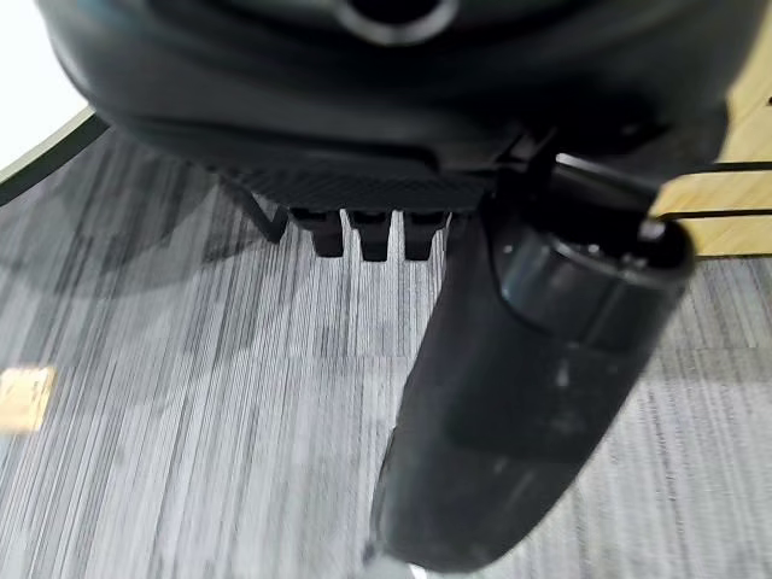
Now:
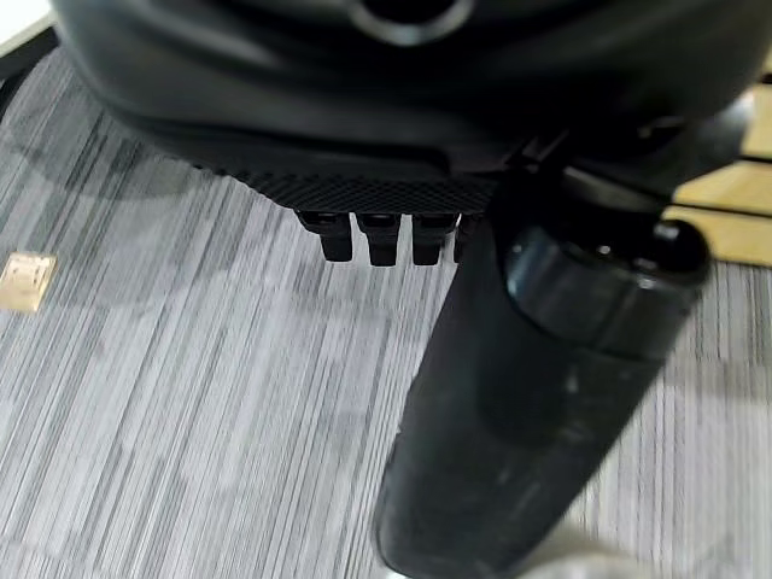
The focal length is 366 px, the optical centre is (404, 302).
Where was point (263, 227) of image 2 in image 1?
[278, 298]
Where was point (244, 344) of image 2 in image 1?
[279, 421]
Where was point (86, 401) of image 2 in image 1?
[113, 517]
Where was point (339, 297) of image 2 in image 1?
[370, 354]
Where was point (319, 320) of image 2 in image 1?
[354, 381]
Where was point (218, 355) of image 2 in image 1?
[254, 437]
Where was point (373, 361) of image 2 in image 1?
hidden
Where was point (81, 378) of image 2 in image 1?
[103, 493]
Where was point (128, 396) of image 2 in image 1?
[161, 502]
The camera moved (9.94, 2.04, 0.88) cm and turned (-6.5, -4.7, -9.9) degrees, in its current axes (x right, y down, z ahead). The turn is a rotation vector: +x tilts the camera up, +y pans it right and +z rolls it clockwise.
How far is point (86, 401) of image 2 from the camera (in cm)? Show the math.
Same point in image 1: (113, 517)
Lens distortion: small
Corrected for the turn = (113, 517) rotated by (6.5, 4.7, 9.9) degrees = (146, 410)
Disparity in x = 146 - 86 = 60 px
Pixels from centre = 146 - 404 = -258 px
Depth = (focal length × move right - pixels from centre × move ahead) / disparity = (366 × 9.94 - (-258) × 0.88) / 60 = (3638.04 - (-227.04)) / 60 = 3865.08 / 60 = 64.4 cm
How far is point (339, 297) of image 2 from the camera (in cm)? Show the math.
Same point in image 1: (370, 354)
Lens distortion: small
Corrected for the turn = (370, 354) rotated by (6.5, 4.7, 9.9) degrees = (395, 308)
Disparity in x = 395 - 339 = 56 px
Pixels from centre = 395 - 404 = -9 px
Depth = (focal length × move right - pixels from centre × move ahead) / disparity = (366 × 9.94 - (-9) × 0.88) / 56 = (3638.04 - (-7.92)) / 56 = 3645.96 / 56 = 65.1 cm
